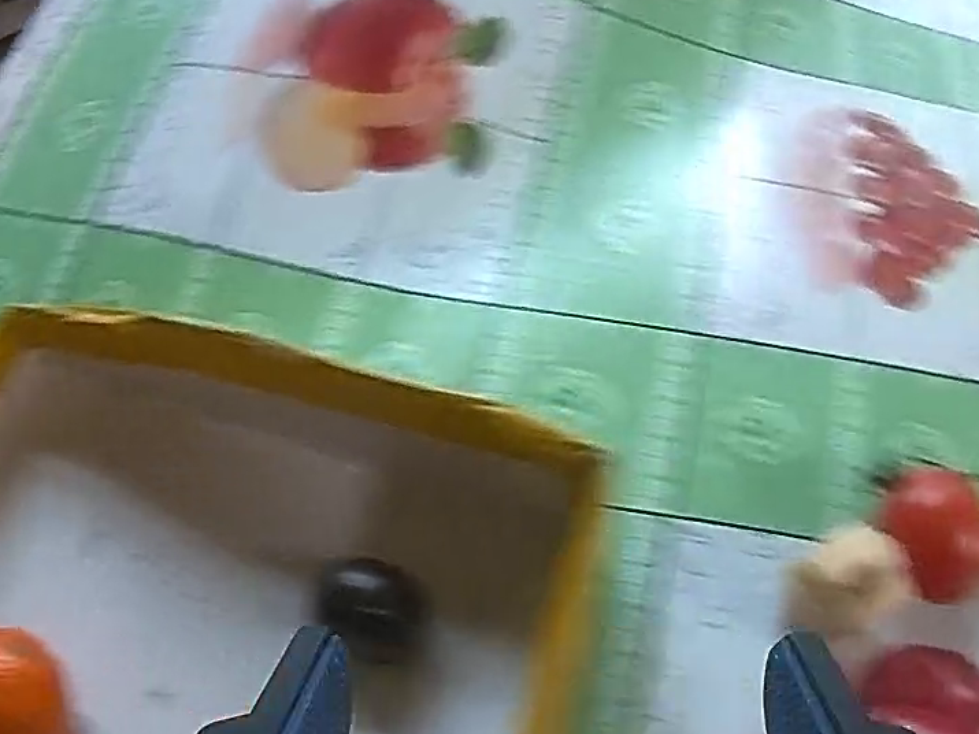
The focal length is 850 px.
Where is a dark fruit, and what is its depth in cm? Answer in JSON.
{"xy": [371, 604], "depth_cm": 18.4}
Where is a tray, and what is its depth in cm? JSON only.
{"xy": [560, 649], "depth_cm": 16.2}
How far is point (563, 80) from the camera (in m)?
0.282
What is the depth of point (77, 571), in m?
0.205
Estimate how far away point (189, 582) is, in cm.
20.6
